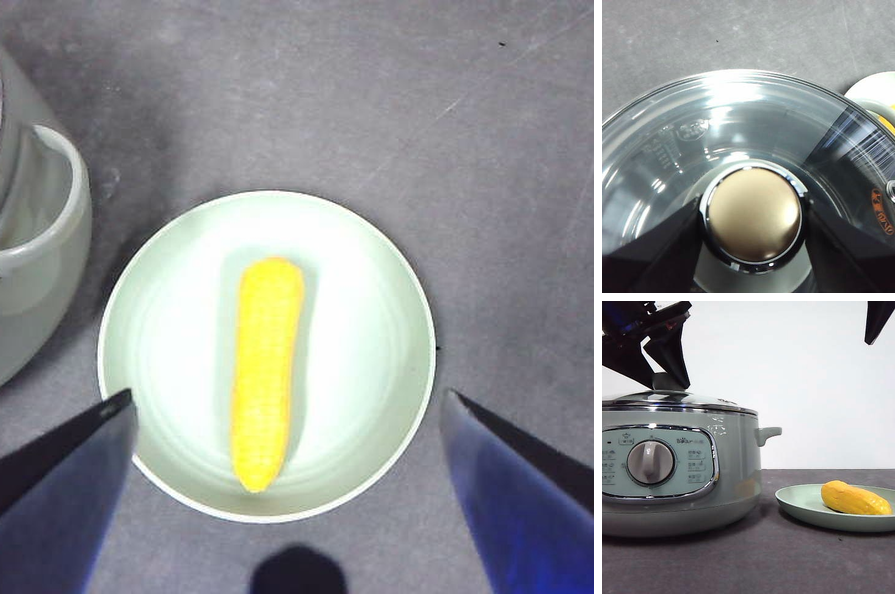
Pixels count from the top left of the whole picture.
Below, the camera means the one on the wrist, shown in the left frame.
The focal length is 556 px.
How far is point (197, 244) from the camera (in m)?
0.363
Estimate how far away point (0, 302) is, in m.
0.272
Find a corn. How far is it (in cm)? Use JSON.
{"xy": [265, 373], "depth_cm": 31.2}
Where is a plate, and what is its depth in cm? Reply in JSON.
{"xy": [379, 308], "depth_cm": 35.5}
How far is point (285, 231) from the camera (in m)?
0.369
